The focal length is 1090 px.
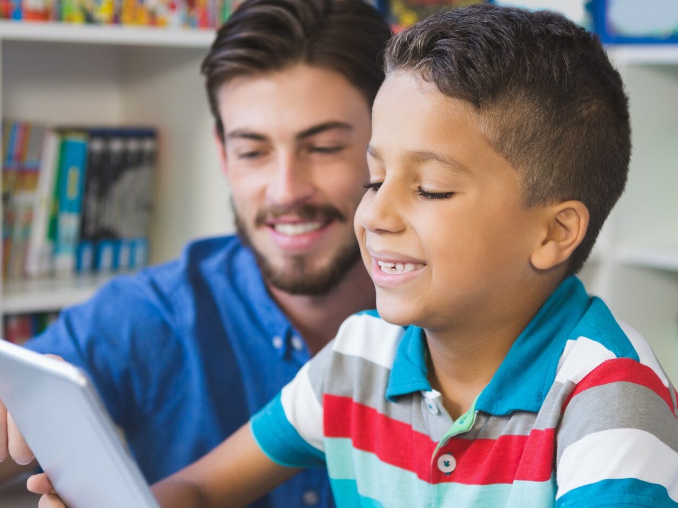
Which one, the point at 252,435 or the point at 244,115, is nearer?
the point at 252,435

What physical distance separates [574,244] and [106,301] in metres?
0.67

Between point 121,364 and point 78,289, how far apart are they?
711 mm

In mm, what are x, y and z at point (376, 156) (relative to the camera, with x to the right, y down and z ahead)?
(34, -88, 983)

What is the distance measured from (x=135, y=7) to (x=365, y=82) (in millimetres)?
782

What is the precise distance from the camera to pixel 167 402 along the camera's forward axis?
141 centimetres

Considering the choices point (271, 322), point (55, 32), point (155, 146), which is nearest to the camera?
point (271, 322)

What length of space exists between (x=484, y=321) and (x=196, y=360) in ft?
1.70

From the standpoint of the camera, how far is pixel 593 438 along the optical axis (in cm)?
85

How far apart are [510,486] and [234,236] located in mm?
778

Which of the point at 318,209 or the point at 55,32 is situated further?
the point at 55,32

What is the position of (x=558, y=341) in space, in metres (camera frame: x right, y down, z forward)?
(0.20, 0.08, 0.97)

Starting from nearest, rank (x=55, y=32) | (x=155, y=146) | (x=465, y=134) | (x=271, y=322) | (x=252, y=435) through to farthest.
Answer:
(x=465, y=134) → (x=252, y=435) → (x=271, y=322) → (x=55, y=32) → (x=155, y=146)

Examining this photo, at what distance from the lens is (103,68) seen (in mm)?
2392

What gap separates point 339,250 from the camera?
1.46 metres

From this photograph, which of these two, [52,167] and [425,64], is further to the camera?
[52,167]

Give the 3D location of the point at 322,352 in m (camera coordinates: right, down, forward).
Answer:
(-0.02, 0.10, 1.15)

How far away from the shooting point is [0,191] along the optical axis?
191 centimetres

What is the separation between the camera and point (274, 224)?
4.78ft

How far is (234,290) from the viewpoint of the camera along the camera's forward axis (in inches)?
58.4

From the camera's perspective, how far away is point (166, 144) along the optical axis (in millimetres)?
2286

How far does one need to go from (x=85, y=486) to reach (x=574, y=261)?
19.3 inches

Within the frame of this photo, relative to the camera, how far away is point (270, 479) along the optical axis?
1.18 meters
